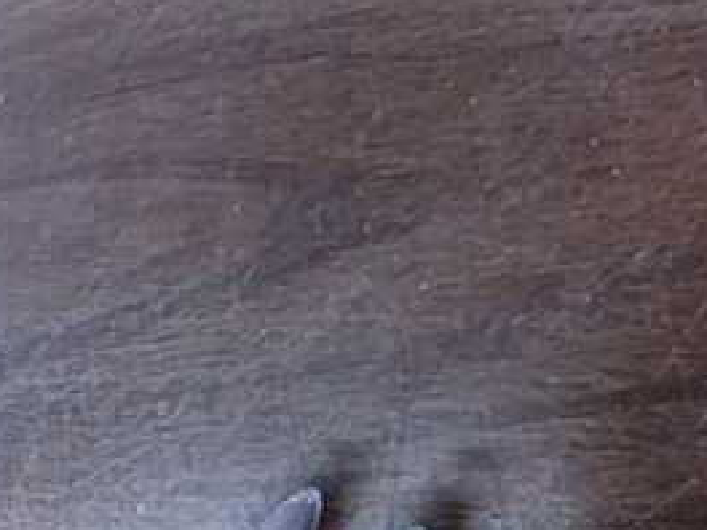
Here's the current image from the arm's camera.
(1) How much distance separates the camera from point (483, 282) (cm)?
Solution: I'd estimate 13.0 cm.
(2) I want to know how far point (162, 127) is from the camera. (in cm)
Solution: Estimated at 15.4 cm.
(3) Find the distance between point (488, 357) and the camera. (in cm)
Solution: It's roughly 13.0 cm from the lens.
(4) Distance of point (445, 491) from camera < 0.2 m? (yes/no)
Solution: Yes.
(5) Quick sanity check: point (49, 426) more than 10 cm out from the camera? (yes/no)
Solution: Yes.
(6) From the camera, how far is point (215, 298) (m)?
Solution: 0.150 m, roughly.
